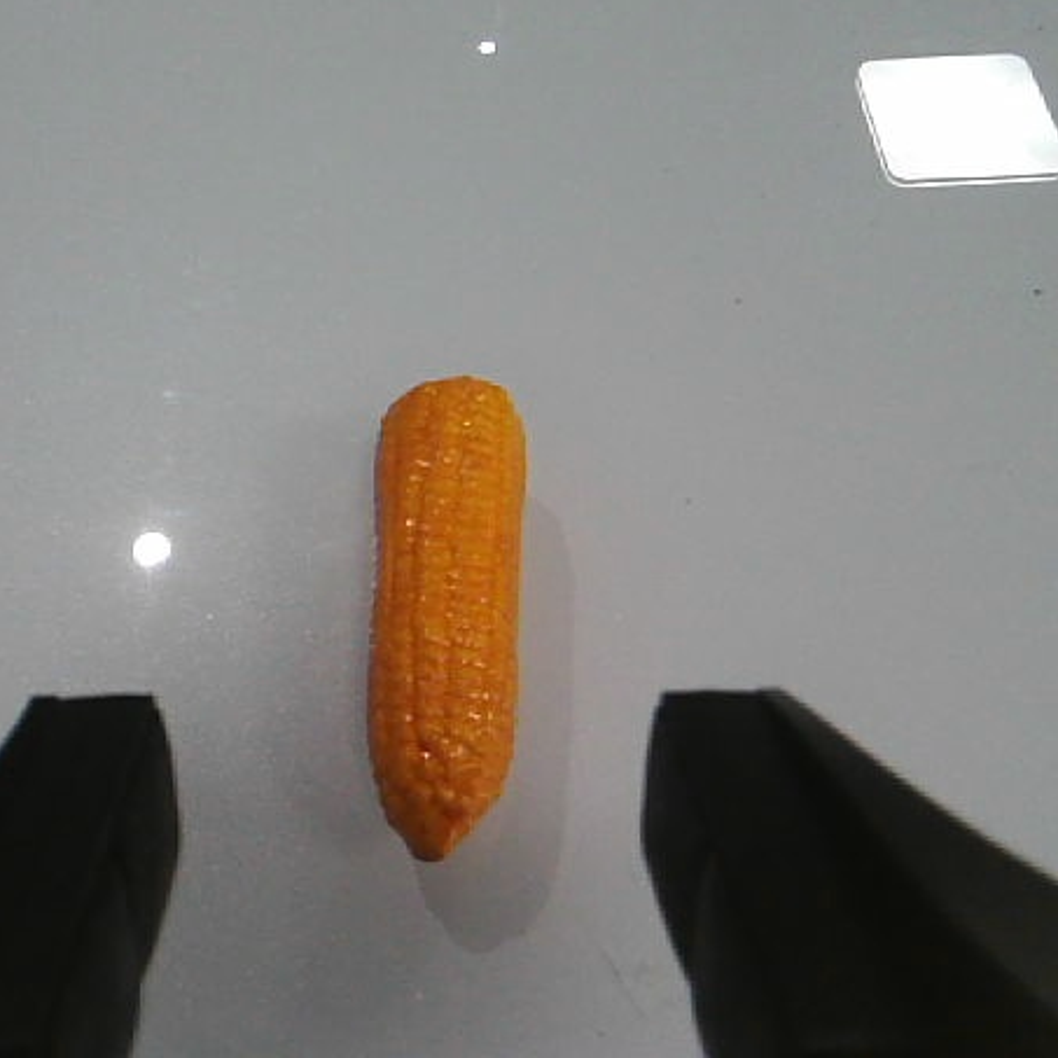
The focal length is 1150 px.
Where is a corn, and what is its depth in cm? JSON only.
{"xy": [442, 706], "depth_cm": 28.5}
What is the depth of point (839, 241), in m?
0.409
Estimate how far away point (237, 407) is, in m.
0.387
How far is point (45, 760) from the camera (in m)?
0.097
